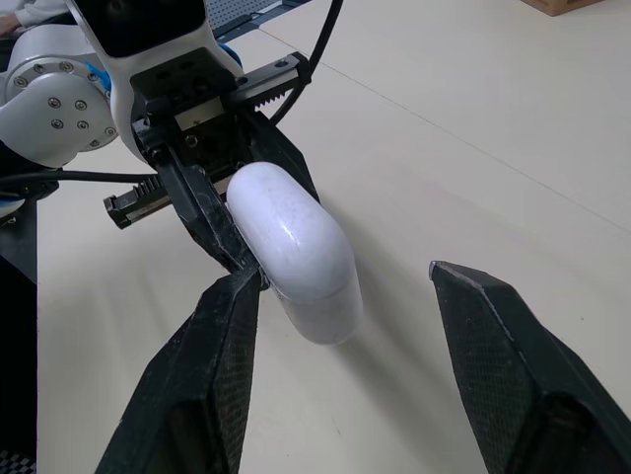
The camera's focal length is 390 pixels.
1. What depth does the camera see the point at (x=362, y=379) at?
approximately 23.0 cm
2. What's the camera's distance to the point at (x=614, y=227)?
approximately 25.9 cm
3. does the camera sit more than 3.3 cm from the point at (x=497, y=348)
yes
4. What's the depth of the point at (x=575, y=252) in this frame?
approximately 25.4 cm
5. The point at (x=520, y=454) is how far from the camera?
approximately 6.4 cm
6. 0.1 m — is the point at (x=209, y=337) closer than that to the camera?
yes
